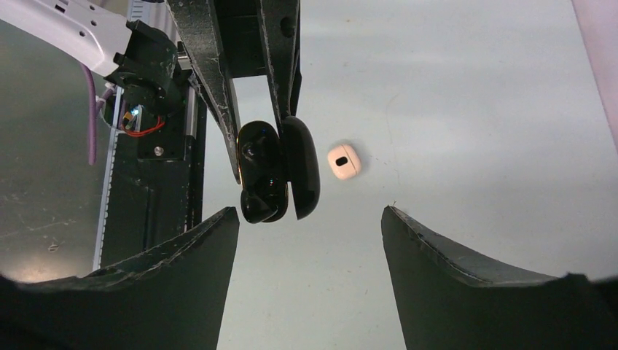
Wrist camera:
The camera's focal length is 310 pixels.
[INFO] the spot at pixel x=517, y=96 vs the spot at pixel x=84, y=14 farther: The spot at pixel x=517, y=96
[INFO] the spot at pixel x=433, y=178-the spot at pixel x=462, y=31 closer to camera: The spot at pixel x=433, y=178
[INFO] sensor-to-spot at pixel x=242, y=221 distance: 48cm
[INFO] the spot at pixel x=44, y=56 camera distance: 53cm
[INFO] the spot at pixel x=389, y=65 depth estimate: 56cm
[INFO] distance between the spot at pixel x=462, y=31 and the spot at pixel x=433, y=178: 30cm
